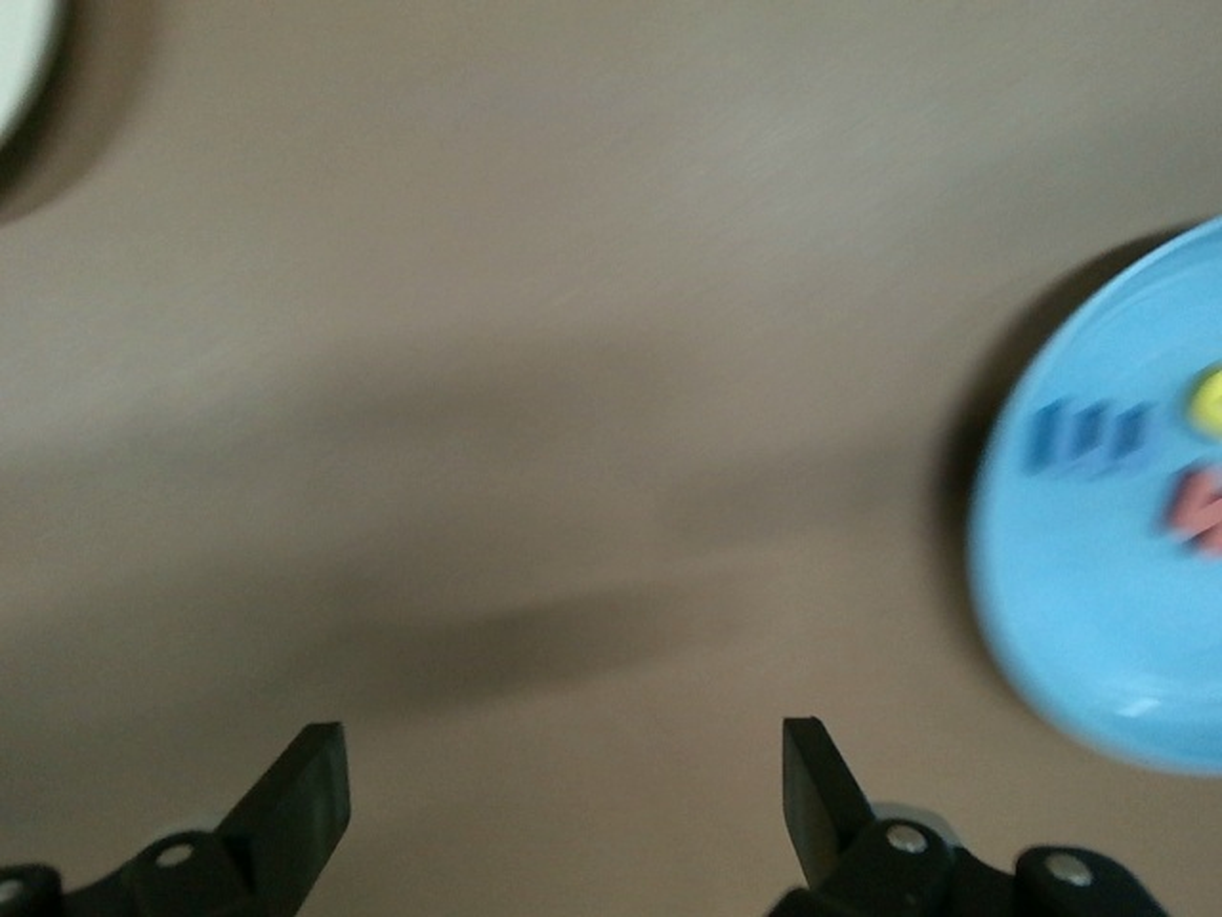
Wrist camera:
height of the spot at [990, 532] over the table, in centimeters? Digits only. 1.8
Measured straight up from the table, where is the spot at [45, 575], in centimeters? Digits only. 0.0
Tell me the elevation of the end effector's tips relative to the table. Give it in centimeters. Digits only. 11.1
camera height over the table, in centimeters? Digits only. 25.6
